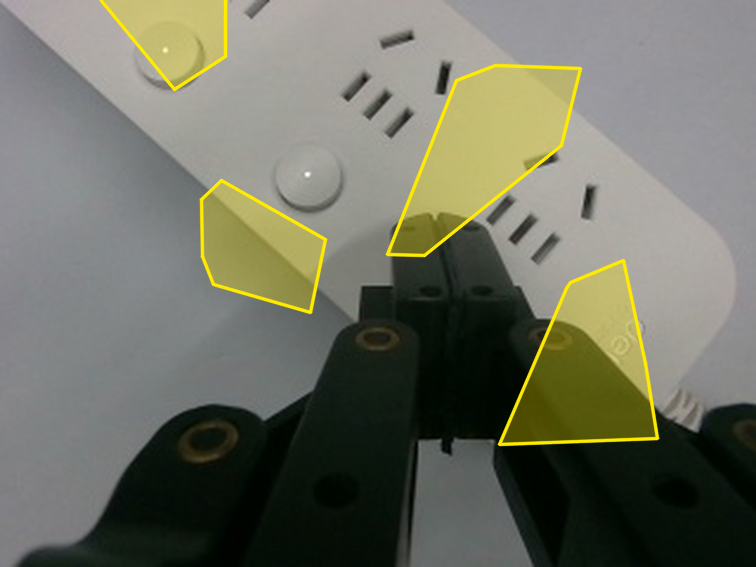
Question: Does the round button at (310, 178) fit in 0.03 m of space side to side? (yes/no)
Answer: Yes

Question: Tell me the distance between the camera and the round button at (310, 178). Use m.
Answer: About 0.113 m

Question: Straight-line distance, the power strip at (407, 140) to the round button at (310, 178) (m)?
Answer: About 0.023 m

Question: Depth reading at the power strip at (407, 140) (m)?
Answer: About 0.115 m

